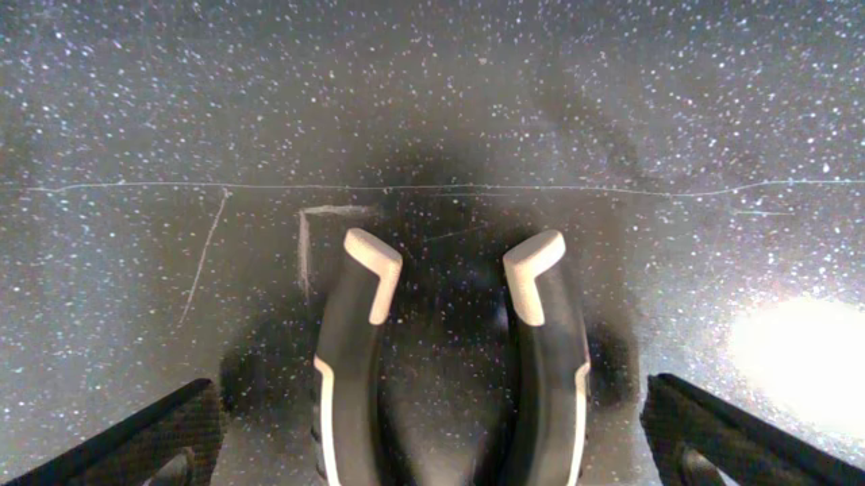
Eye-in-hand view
The pliers near [354, 353] left of the gripper?
A. Yes
B. No
A
in gripper frame, up/down to the pliers near [354, 353]? Use mm.
Up: 19 mm.
